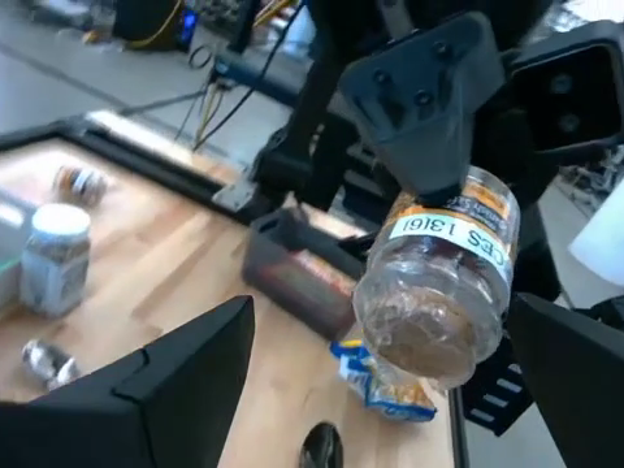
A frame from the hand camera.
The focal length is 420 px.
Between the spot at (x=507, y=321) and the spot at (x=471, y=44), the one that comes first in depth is the spot at (x=507, y=321).
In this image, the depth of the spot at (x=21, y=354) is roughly 40 cm.
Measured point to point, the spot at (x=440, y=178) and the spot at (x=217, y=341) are 7 cm apart.
